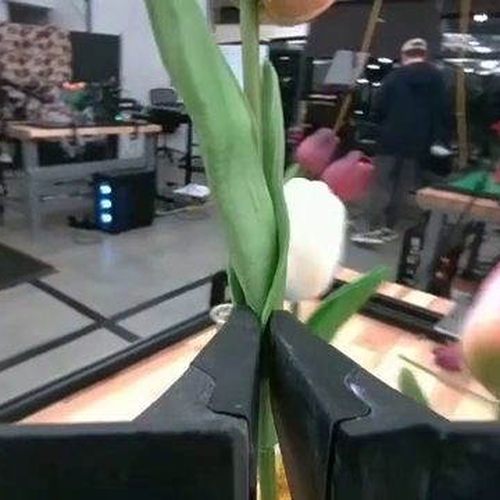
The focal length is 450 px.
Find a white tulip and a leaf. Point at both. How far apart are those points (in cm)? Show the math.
White tulip: pixel (317, 210), depth ~ 16.8 cm
Leaf: pixel (193, 60), depth ~ 10.2 cm
Difference across the image ~ 5.0 cm
Depth difference = 16.8 - 10.2 = 6.6 cm
Total distance = sqrt(difference across the image**2 + depth difference**2) = sqrt(5.0**2 + 6.6**2) = 8.3 cm
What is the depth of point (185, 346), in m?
0.67
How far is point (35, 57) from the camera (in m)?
3.87
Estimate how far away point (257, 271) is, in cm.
10.8
